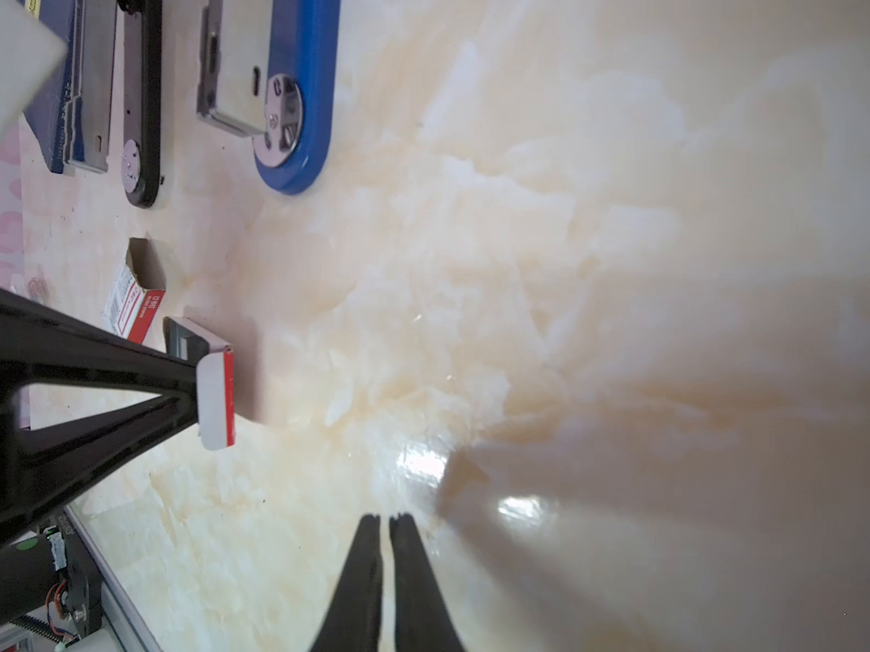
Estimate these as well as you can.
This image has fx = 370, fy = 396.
To increase the gap between the blue-based stapler at (x=300, y=124) and the black stapler at (x=141, y=113) by moving only the blue-based stapler at (x=300, y=124), do I sweep it left or right in the image? Answer: right
Suppose an object were set at the exact midpoint of the blue-based stapler at (x=300, y=124) and the black stapler at (x=141, y=113). Would it show up right of the blue-based stapler at (x=300, y=124) in the image? Answer: no
If arms enter from the left and right edges of the photo and the nearer arm always does the grasp, should the left arm take the white red-labelled box at (x=135, y=294)? Answer: yes
